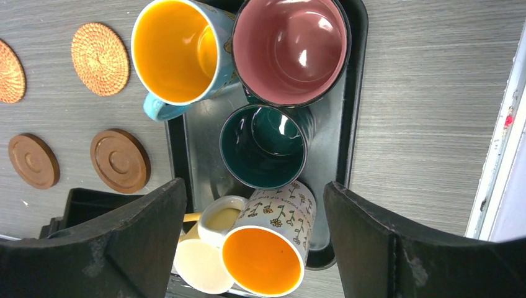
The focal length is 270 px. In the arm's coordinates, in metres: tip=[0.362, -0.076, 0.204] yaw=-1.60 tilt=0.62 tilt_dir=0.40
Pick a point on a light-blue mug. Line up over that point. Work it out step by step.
Light-blue mug: pixel (181, 33)
Spot straight below the gripper: (301, 119)
Offset right in the image ≈ -0.117 m
Offset up in the image ≈ 0.094 m
Image right, in the arm's axes = (cos(yaw), sin(yaw)) = (cos(-1.60), sin(-1.60)) = (-0.029, -1.000)
Image up, in the arm's axes = (-sin(yaw), cos(yaw)) = (1.000, -0.029)
Move = offset right * image right + offset up * image up = -0.117 * (-0.029, -1.000) + 0.094 * (1.000, -0.029) = (0.097, 0.114) m
Goal = tip + move = (0.362, -0.076) + (0.097, 0.114) = (0.459, 0.038) m
Length of the move = sqrt(0.097^2 + 0.114^2) = 0.150 m
Already lined up (within 0.02 m)? 0.150 >= 0.02, so no
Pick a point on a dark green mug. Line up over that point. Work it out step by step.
Dark green mug: pixel (267, 133)
Spot straight below the gripper: (301, 119)
Offset right in the image ≈ -0.040 m
Offset up in the image ≈ -0.018 m
Image right, in the arm's axes = (cos(yaw), sin(yaw)) = (cos(-1.60), sin(-1.60)) = (-0.029, -1.000)
Image up, in the arm's axes = (-sin(yaw), cos(yaw)) = (1.000, -0.029)
Move = offset right * image right + offset up * image up = -0.040 * (-0.029, -1.000) + (-0.018) * (1.000, -0.029) = (-0.017, 0.041) m
Goal = tip + move = (0.362, -0.076) + (-0.017, 0.041) = (0.345, -0.035) m
Length of the move = sqrt((-0.017)^2 + 0.041^2) = 0.044 m
Already lined up (within 0.02 m)? 0.044 >= 0.02, so no
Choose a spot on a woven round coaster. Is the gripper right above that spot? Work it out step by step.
Woven round coaster: pixel (99, 55)
Spot straight below the gripper: (301, 119)
Offset right in the image ≈ -0.285 m
Offset up in the image ≈ 0.076 m
Image right, in the arm's axes = (cos(yaw), sin(yaw)) = (cos(-1.60), sin(-1.60)) = (-0.029, -1.000)
Image up, in the arm's axes = (-sin(yaw), cos(yaw)) = (1.000, -0.029)
Move = offset right * image right + offset up * image up = -0.285 * (-0.029, -1.000) + 0.076 * (1.000, -0.029) = (0.084, 0.283) m
Goal = tip + move = (0.362, -0.076) + (0.084, 0.283) = (0.446, 0.207) m
Length of the move = sqrt(0.084^2 + 0.283^2) = 0.295 m
Lined up (within 0.02 m)? 0.295 >= 0.02, so no
